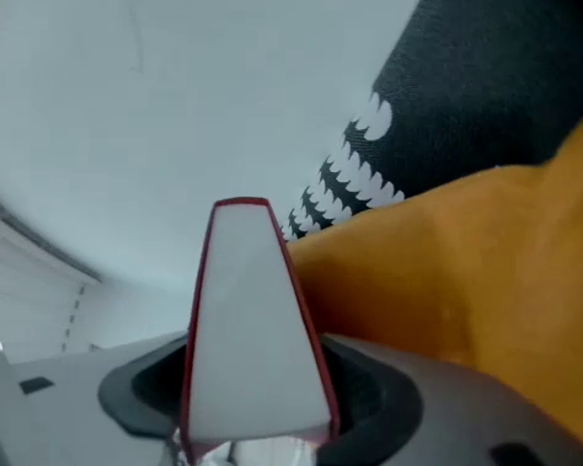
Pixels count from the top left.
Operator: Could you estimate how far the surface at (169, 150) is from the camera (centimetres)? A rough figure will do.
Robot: ~28 cm.
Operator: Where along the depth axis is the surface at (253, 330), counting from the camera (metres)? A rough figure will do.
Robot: ~0.07 m.
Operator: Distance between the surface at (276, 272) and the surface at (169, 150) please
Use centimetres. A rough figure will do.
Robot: ~33 cm.
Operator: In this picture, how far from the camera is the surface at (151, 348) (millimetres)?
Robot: ~55 mm.
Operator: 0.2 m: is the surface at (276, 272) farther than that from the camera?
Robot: No.
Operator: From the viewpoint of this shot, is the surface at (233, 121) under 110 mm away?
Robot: No.
